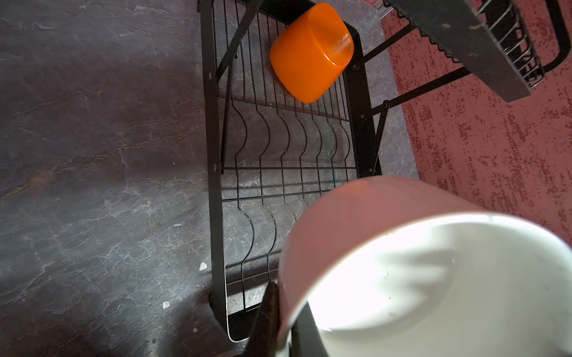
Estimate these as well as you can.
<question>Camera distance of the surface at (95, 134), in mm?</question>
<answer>Roughly 207 mm from the viewpoint.</answer>
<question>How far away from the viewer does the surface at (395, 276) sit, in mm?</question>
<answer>Looks like 114 mm.</answer>
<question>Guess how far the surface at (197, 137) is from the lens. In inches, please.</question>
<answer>10.3 in from the camera.</answer>
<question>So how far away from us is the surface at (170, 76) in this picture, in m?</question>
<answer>The camera is 0.255 m from the surface at (170, 76).</answer>
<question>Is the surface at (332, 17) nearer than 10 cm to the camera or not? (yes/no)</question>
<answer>No</answer>
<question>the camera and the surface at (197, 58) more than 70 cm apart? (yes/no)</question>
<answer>No</answer>
